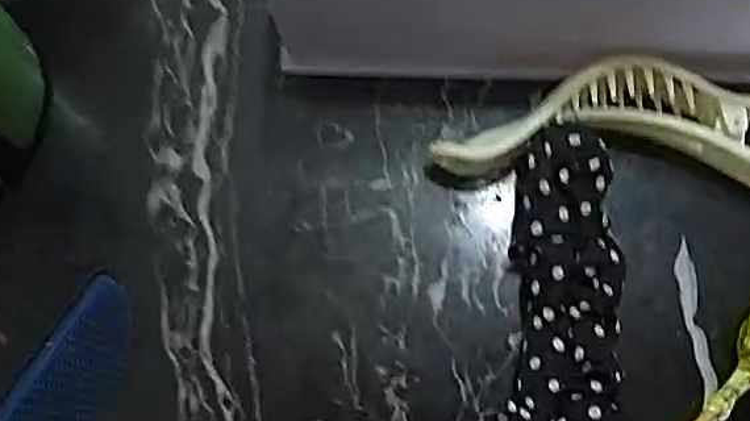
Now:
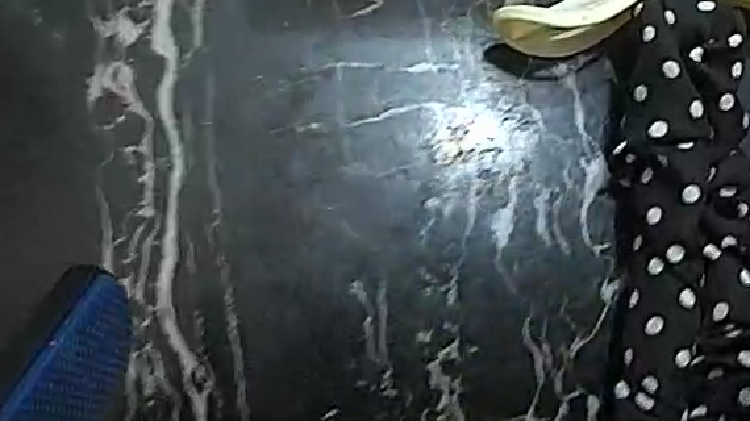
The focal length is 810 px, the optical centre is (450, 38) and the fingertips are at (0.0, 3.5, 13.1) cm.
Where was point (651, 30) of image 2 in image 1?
[534, 159]
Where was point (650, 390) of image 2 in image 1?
[529, 406]
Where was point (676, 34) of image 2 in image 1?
[551, 161]
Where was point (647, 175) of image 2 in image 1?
[533, 259]
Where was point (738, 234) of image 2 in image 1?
[592, 300]
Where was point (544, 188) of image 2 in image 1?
[466, 268]
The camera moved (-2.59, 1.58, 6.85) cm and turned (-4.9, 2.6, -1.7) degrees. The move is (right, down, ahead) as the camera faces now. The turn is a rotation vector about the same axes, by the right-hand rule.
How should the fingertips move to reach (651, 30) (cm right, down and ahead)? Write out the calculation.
Match in image 1: (534, 159)
Lens distortion: small
Corrected for the turn = (534, 159) rotated by (4.9, -2.6, 1.7) degrees = (494, 90)
Shift in x = 494 - 651 = -157 px
Pixels from centre = 494 - 450 = 44 px
Depth = (focal length * move right - pixels from centre * move ahead) / shift = (810 * (-2.59) - 44 * 6.85) / (-157) = (-2097.9 - 301.4) / (-157) = -2399.3 / (-157) = 15.3 cm
Right of the camera = (x - centre x) * depth / focal length = (651 - 450) * 15.3 / 810 = 3.8 cm
Down from the camera = (y - centre y) * depth / focal length = (30 - 38) * 15.3 / 810 = -0.2 cm
Offset = (right, down, depth) - fingertips = (3.8, -0.2, 15.3) - (0.0, 3.5, 13.1) = (3.8, -3.7, 2.2) cm
Between the fingers? no
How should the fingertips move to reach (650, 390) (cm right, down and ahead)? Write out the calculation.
Match in image 1: (529, 406)
Lens distortion: significant, but it mostly cancels in the depth
Corrected for the turn = (529, 406) rotated by (4.9, -2.6, 1.7) degrees = (480, 326)
Shift in x = 480 - 650 = -170 px
Pixels from centre = 480 - 450 = 30 px
Depth = (focal length * move right - pixels from centre * move ahead) / shift = (810 * (-2.59) - 30 * 6.85) / (-170) = (-2097.9 - 205.5) / (-170) = -2303.4 / (-170) = 13.5 cm
Right of the camera ≈ 3.7 cm
Down from the camera ≈ 6.5 cm
Offset = (right, down, depth) - fingertips = (3.7, 6.5, 13.5) - (0.0, 3.5, 13.1) = (3.7, 3.0, 0.4) cm
Between the fingers? no
